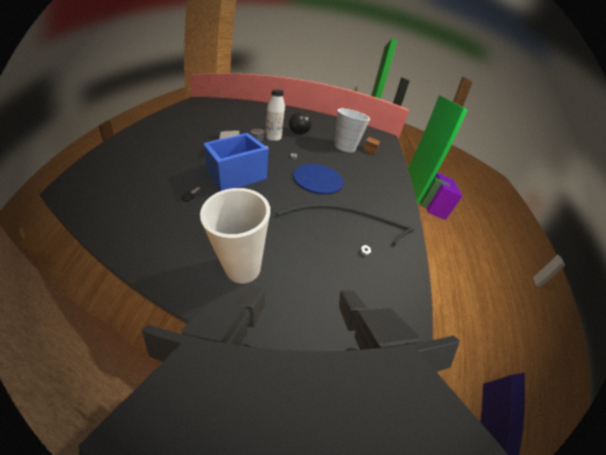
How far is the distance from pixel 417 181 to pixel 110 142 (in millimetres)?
2161

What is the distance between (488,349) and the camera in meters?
0.813

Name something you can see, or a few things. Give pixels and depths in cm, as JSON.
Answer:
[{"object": "nut", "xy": [365, 252], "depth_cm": 29.6}, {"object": "bottle", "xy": [275, 116], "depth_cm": 46.7}, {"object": "gear", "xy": [258, 134], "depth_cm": 48.7}, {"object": "cup", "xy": [237, 219], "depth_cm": 23.0}, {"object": "bin", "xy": [237, 165], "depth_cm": 32.9}, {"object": "key", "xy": [188, 195], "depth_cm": 32.7}]

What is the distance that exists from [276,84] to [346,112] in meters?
0.423

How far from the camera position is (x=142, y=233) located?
262 millimetres

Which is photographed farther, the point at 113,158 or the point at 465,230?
the point at 465,230

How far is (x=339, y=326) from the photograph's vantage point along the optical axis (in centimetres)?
22.3

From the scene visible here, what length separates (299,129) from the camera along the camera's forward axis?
531 millimetres

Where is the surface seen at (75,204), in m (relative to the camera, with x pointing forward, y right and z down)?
(0.267, -0.507, -0.052)

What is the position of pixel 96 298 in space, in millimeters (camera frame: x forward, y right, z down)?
(710, -1142, 389)

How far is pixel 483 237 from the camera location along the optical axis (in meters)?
1.571

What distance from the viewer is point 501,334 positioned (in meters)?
0.879

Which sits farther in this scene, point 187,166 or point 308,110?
point 308,110

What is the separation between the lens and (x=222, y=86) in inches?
30.55

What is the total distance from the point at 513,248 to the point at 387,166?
249.4 centimetres

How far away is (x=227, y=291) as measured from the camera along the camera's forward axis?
232 millimetres

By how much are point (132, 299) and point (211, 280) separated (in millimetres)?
986

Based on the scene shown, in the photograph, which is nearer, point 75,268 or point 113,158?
point 113,158
